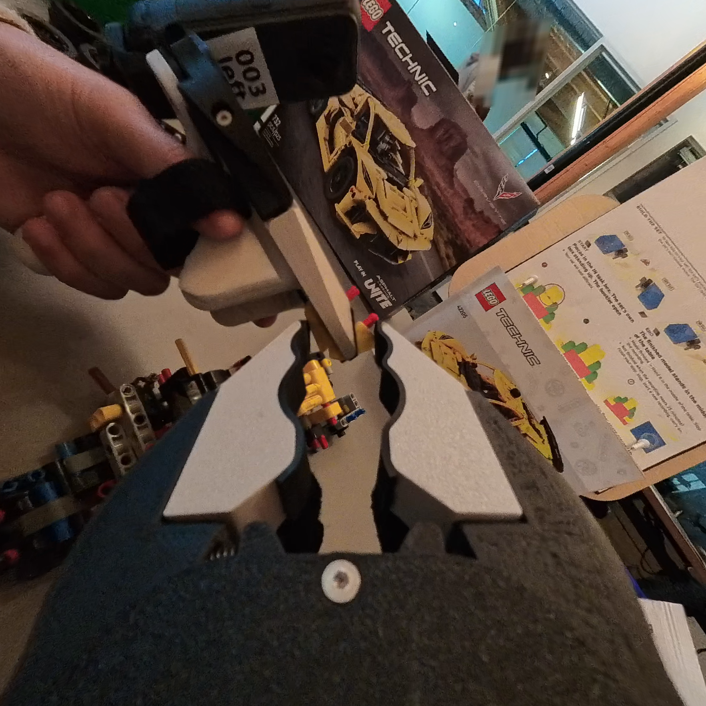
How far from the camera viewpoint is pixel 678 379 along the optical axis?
38.5cm

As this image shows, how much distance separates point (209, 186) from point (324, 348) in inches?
3.05

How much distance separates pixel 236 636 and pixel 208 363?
22.3 cm

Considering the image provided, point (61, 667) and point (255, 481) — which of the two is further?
point (255, 481)

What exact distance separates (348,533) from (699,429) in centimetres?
42.0

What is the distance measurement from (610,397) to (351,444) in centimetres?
32.3

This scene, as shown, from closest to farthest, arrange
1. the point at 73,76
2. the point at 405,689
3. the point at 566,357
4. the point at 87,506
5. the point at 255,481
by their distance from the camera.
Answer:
the point at 405,689 → the point at 255,481 → the point at 73,76 → the point at 87,506 → the point at 566,357

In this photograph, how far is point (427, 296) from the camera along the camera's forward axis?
2.008m

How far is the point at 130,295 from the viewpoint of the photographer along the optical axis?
22.5cm

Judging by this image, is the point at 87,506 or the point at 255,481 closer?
the point at 255,481

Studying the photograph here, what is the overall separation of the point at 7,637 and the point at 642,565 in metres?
2.286

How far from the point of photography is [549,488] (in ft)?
0.222

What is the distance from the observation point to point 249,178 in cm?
12.4

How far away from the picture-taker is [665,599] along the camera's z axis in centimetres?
50.7

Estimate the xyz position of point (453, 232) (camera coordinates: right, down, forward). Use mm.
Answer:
(139, -170, 460)

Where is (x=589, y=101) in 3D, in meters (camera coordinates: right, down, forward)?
(2.424, -2.590, 3.425)

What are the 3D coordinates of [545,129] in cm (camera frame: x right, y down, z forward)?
(216.6, -254.0, 375.4)

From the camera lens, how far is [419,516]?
68mm

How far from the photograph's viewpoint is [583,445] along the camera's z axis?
0.360 m

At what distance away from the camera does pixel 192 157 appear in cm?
13.0

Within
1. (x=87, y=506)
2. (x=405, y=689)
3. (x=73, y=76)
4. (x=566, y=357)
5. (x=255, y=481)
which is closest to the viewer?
(x=405, y=689)

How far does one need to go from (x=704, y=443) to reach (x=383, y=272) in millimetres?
442
